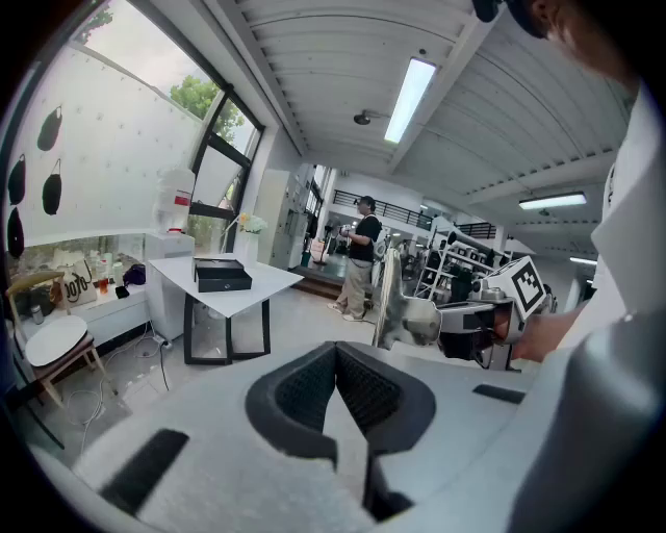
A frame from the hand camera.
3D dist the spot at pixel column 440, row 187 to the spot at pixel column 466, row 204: 0.77 m
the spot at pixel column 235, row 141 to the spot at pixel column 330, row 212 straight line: 3.27 m
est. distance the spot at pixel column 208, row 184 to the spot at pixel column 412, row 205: 5.04 m
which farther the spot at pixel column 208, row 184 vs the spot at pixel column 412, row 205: the spot at pixel column 412, row 205
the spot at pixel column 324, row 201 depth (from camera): 4.61 m
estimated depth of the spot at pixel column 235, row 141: 1.68 m
